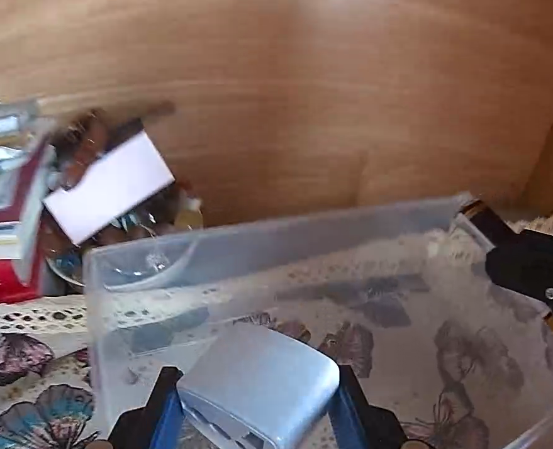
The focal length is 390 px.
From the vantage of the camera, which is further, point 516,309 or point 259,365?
point 516,309

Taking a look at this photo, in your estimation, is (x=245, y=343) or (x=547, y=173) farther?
(x=547, y=173)

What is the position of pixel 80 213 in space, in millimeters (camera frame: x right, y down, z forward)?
(-110, -9, 200)

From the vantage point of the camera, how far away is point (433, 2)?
257mm

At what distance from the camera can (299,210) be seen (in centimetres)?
34.9

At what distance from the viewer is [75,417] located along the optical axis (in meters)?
0.17

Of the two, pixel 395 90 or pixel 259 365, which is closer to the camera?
pixel 259 365

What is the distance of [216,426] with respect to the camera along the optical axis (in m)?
0.09

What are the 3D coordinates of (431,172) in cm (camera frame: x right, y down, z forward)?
(15.7, -5.6, 36.9)

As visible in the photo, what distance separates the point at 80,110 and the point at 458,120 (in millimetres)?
328

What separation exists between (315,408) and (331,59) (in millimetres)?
255

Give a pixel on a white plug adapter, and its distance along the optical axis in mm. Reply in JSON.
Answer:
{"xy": [263, 400], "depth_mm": 83}

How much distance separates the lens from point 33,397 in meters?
0.17

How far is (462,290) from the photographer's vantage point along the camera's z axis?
28.7 cm

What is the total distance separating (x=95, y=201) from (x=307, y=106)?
174 mm

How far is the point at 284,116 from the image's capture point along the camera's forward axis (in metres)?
0.29

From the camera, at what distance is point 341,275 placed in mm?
279

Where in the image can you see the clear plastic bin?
[258,244]

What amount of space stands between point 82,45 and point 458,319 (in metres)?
0.33
